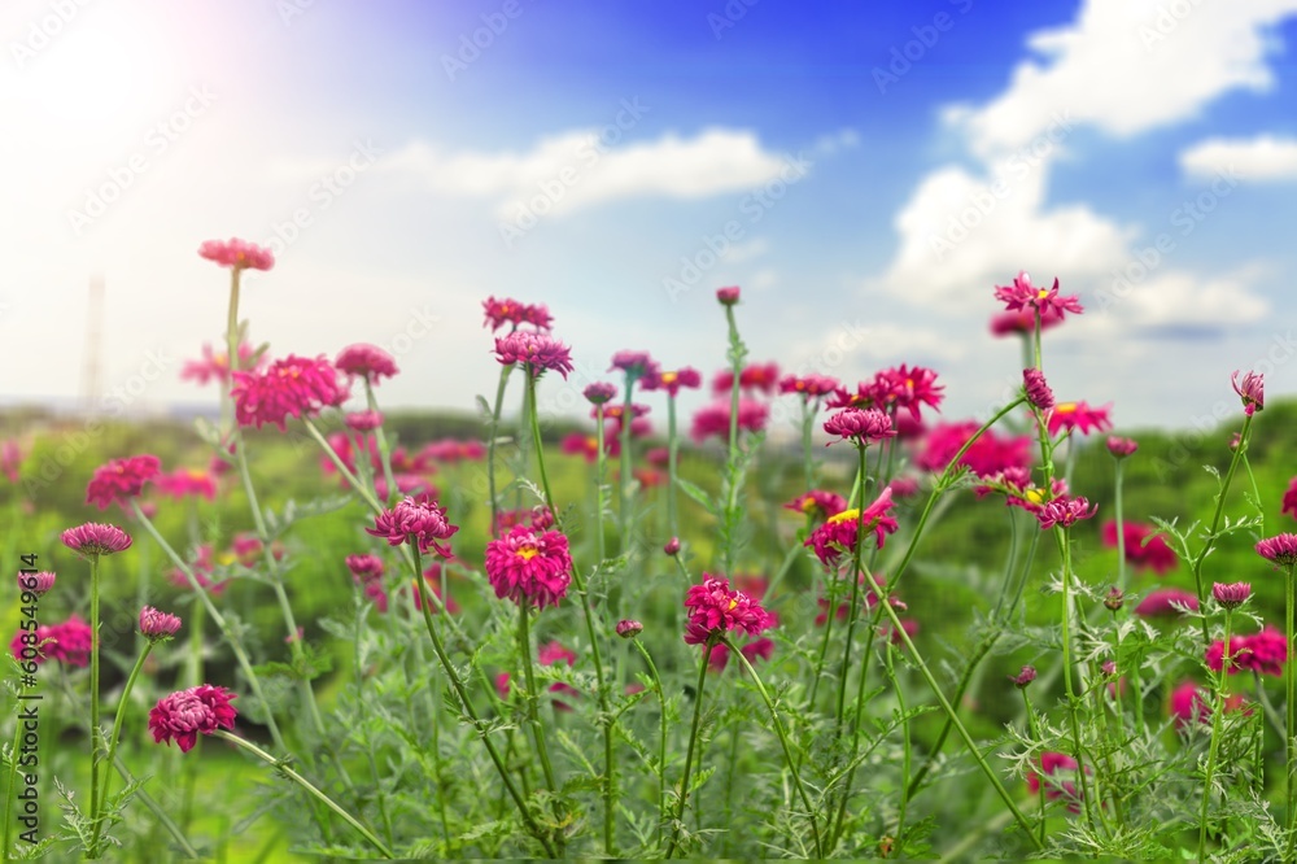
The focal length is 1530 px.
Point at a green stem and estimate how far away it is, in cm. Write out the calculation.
Position in the image: (1214, 738)
Opposite edges: (1201, 860), (1230, 609)
Size in pixels = sqrt((1230 - 1201)^2 + (860 - 609)^2) = 253 px
Actual size: about 13.3 cm
Distance = focal length * actual size / size in pixels = 1530 * 13.3 / 253 = 80.4 cm
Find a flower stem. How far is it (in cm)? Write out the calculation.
Position in the image: (782, 742)
Opposite edges: (723, 636), (821, 856)
Size in pixels = sqrt((821 - 723)^2 + (856 - 636)^2) = 241 px
Actual size: about 12.2 cm
Distance = focal length * actual size / size in pixels = 1530 * 12.2 / 241 = 77.5 cm
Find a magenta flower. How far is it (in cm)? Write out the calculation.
Position in the image: (287, 391)
Opposite edges: (235, 402), (337, 380)
Size in pixels = sqrt((337 - 235)^2 + (402 - 380)^2) = 104 px
Actual size: about 6.7 cm
Distance = focal length * actual size / size in pixels = 1530 * 6.7 / 104 = 98.6 cm
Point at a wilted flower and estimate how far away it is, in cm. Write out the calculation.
Position in the image: (192, 715)
Opposite edges: (149, 729), (237, 697)
Size in pixels = sqrt((237 - 149)^2 + (729 - 697)^2) = 94 px
Actual size: about 4.7 cm
Distance = focal length * actual size / size in pixels = 1530 * 4.7 / 94 = 76.5 cm
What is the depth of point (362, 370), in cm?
103.2
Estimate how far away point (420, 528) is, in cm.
74.8
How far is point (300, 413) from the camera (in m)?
0.987
